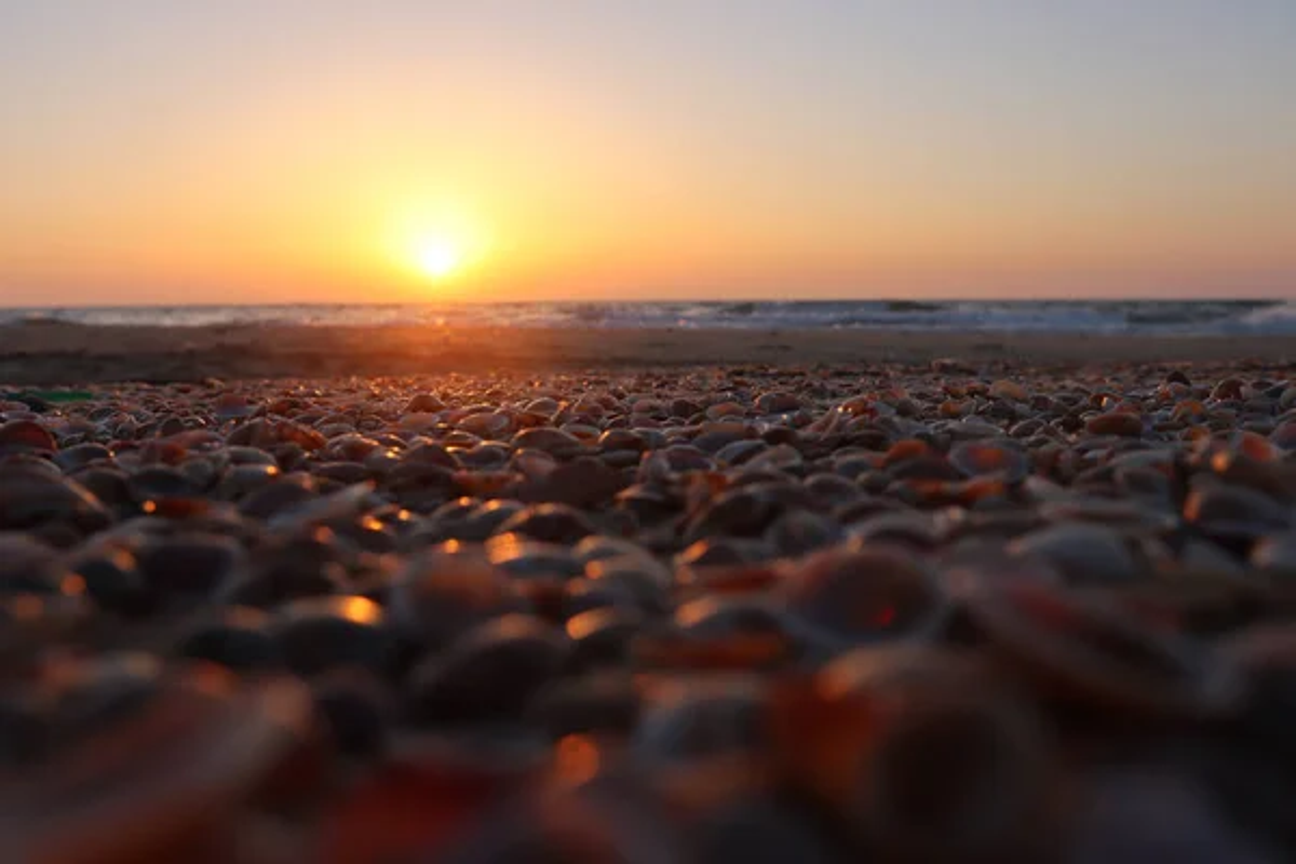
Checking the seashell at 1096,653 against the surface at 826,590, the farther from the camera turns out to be the surface at 826,590.
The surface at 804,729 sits 7.2 inches from the camera.
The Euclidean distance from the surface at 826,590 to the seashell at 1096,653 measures 2.1 inches.
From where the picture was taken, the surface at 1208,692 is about 7.8 inches away.
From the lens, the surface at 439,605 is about 9.9 inches away.
